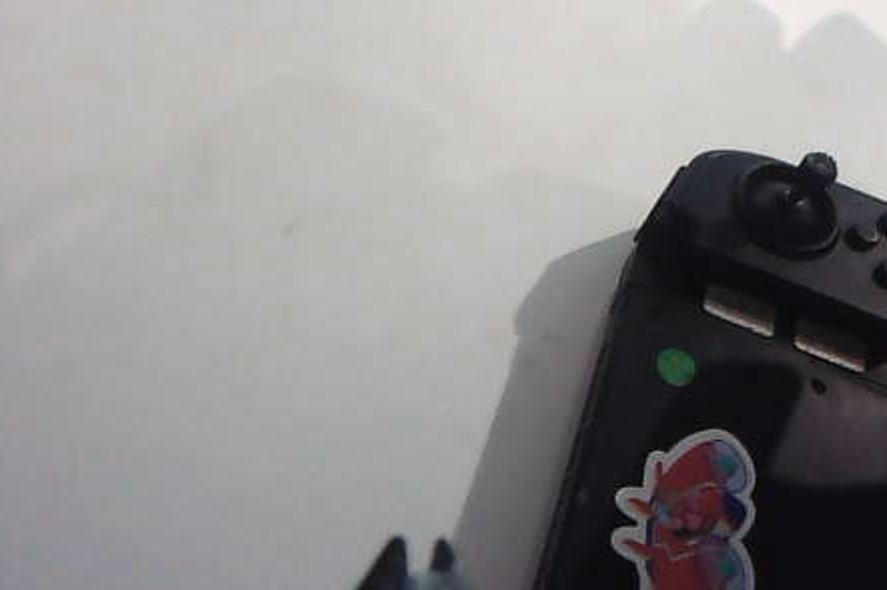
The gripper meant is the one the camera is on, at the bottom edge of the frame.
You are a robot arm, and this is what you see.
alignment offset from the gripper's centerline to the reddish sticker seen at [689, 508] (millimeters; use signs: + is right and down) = +52, +85
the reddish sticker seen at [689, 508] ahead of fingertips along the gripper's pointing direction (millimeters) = 88
